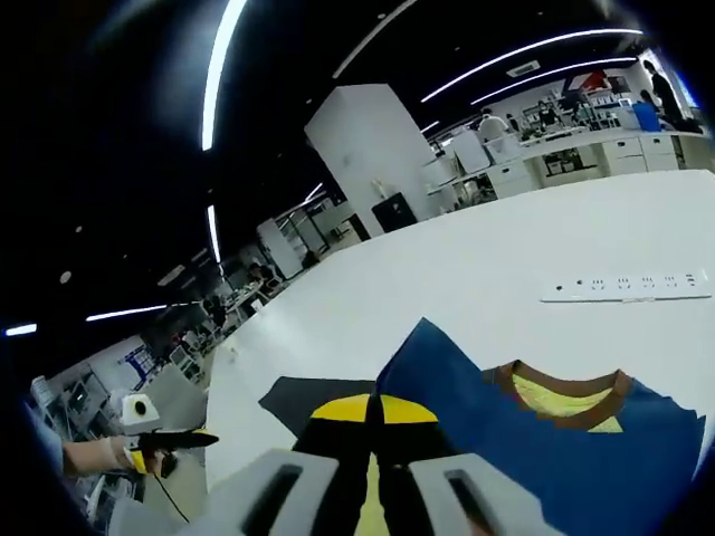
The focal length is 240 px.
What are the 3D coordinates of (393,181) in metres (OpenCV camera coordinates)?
(0.253, -1.094, 2.336)

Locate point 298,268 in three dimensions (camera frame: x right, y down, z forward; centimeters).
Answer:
(-166.8, -36.9, 535.9)

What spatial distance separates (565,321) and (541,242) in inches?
9.09

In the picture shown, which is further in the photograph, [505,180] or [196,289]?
[196,289]

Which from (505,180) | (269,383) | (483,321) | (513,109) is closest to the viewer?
(483,321)

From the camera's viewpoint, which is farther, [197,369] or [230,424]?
[197,369]

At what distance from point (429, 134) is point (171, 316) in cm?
791.7

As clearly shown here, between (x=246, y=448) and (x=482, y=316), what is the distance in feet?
1.45

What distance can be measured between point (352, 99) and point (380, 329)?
2.73 meters

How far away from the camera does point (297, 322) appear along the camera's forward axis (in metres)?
0.75

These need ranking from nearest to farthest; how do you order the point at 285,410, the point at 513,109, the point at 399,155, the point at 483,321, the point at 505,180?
the point at 483,321 → the point at 285,410 → the point at 505,180 → the point at 399,155 → the point at 513,109

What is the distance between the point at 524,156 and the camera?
143.1cm

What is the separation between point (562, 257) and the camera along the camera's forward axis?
29.6cm

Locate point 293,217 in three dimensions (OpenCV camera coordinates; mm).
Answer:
(-1781, -1560, 5128)

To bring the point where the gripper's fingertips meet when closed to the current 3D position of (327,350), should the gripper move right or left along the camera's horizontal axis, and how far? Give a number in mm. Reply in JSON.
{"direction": "left", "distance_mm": 99}

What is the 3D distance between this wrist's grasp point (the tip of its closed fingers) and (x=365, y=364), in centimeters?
24.8

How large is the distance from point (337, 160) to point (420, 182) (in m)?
1.09

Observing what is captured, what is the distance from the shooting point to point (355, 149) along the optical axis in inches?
93.96

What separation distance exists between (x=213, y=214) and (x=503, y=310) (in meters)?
4.93

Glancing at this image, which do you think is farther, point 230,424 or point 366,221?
point 366,221

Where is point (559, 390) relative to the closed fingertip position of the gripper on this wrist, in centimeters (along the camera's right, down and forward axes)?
(15.8, 4.0, 1.7)

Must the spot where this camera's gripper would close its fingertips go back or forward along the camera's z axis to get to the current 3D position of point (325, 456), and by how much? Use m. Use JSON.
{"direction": "back", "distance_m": 0.072}

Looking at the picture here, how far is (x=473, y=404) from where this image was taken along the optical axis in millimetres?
181

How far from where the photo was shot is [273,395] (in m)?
0.41

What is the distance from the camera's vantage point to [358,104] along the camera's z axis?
210.0cm

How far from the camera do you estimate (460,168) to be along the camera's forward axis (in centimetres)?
193.8

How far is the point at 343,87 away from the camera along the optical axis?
2012 mm
